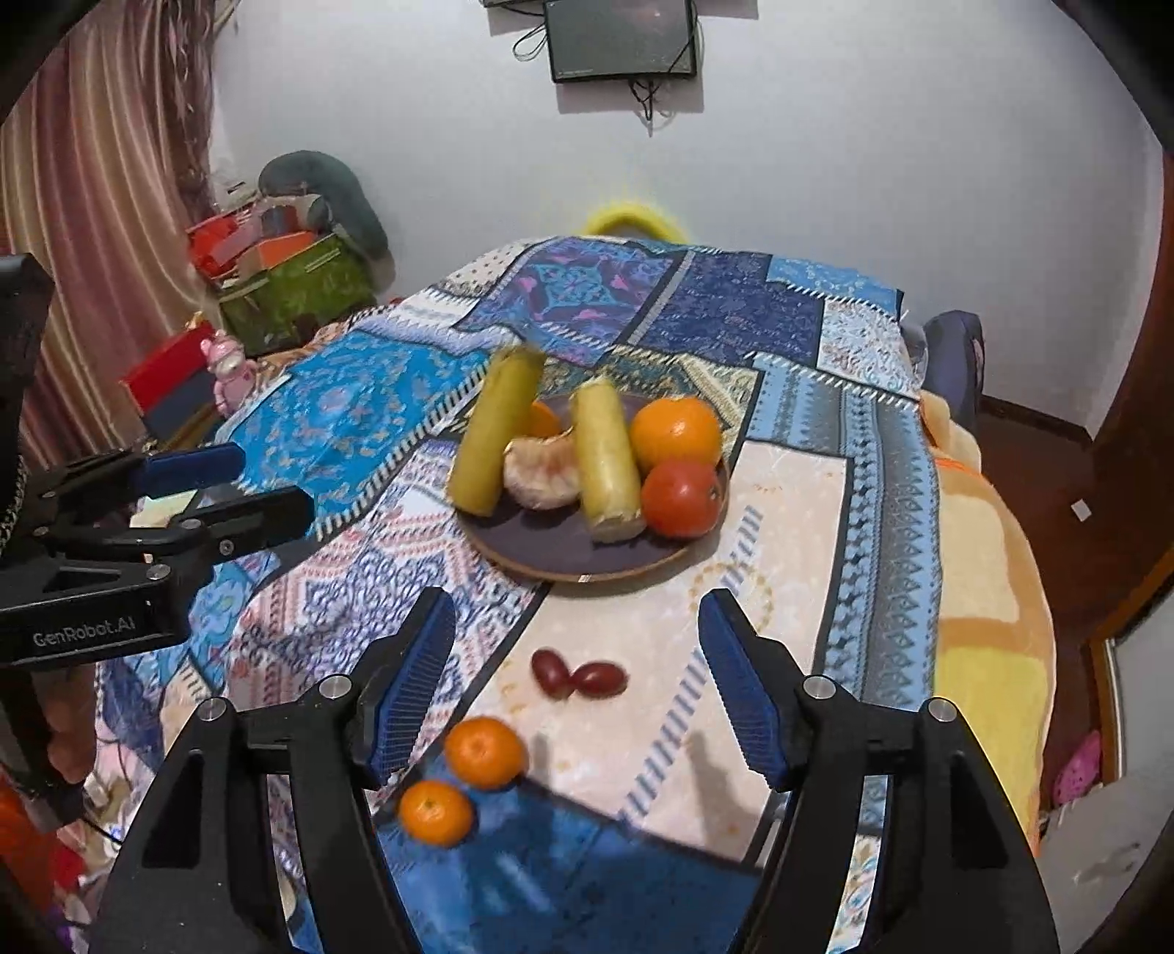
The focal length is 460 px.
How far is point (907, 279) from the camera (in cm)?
101.0
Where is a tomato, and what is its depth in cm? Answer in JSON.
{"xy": [681, 500], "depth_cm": 24.8}
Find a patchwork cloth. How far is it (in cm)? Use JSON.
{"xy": [366, 395], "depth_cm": 39.7}
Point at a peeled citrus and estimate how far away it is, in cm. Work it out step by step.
Location: (538, 472)
Opposite edges: (537, 438), (544, 511)
Span in pixels = √((544 - 537)² + (511 - 438)²) = 73 px
Actual span ≈ 4.7 cm
Depth = focal length × actual span / span in pixels = 460 × 4.7 / 73 = 29.6 cm
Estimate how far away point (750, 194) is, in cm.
102.1
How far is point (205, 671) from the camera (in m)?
0.227
